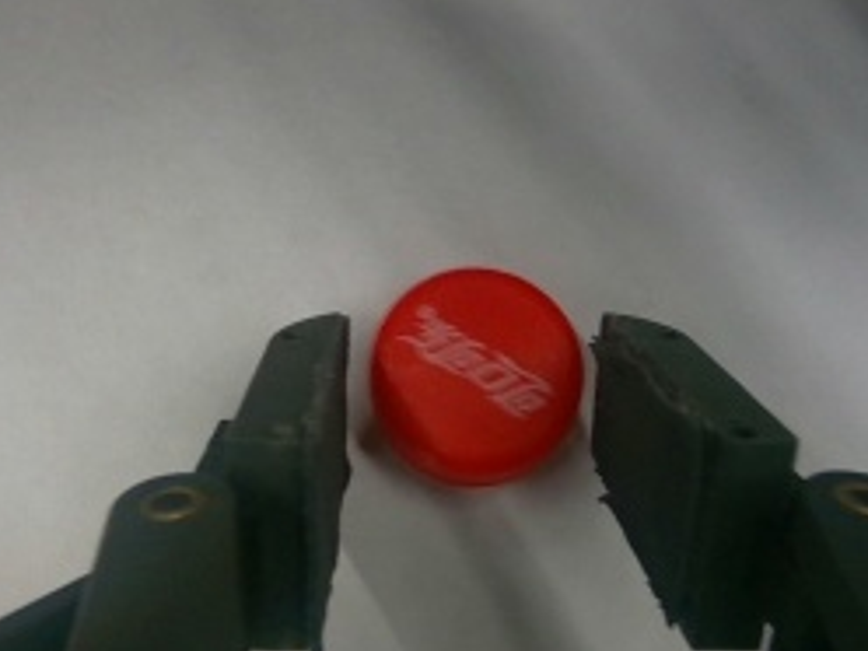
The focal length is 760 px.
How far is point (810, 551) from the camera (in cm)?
6.4
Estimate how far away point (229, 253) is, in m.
0.119
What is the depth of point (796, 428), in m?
0.110
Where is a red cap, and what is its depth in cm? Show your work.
Pixel: (474, 365)
Edges: (477, 271), (477, 484)
Size in the image = 484 - 271 = 213 px
Physical size ≈ 2.5 cm
Distance from the camera = focal length * physical size / size in the image = 760 * 2.5 / 213 = 8.9 cm
